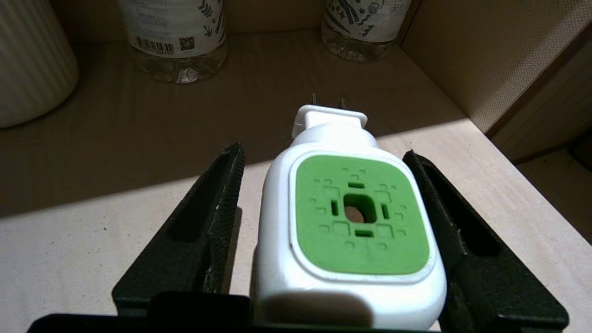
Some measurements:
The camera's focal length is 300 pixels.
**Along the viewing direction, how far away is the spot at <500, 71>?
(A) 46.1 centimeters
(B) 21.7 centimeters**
(B) 21.7 centimeters

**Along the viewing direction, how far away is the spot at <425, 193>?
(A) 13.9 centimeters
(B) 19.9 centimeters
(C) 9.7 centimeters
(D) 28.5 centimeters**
(C) 9.7 centimeters

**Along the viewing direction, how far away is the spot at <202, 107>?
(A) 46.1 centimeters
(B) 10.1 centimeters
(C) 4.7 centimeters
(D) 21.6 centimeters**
(D) 21.6 centimeters

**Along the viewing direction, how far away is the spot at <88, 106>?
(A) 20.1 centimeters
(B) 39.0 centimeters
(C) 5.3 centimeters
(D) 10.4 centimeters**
(A) 20.1 centimeters

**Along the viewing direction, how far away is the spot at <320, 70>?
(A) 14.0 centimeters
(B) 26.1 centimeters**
(B) 26.1 centimeters

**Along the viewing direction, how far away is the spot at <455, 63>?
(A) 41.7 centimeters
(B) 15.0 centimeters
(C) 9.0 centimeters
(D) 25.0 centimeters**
(D) 25.0 centimeters

